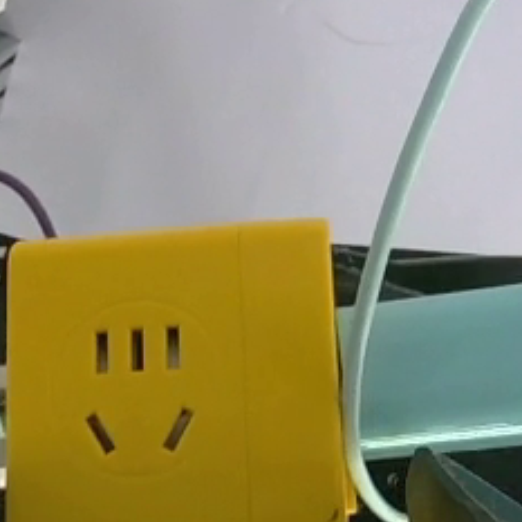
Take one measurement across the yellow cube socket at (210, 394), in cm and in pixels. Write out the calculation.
Real size ≈ 5.6 cm
Endpoints: (7, 405), (336, 388)
Size in pixels = √((336 − 7)² + (405 − 388)²) = 329 px
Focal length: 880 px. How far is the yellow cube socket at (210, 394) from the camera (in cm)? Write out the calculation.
Distance = focal length × real size / size in pixels = 880 × 5.6 / 329 = 15.0 cm
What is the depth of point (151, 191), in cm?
75.8
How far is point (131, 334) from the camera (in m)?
0.152
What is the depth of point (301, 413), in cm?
14.7
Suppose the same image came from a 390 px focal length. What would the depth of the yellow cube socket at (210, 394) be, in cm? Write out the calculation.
Distance = focal length × real size / size in pixels = 390 × 5.6 / 329 = 6.6 cm
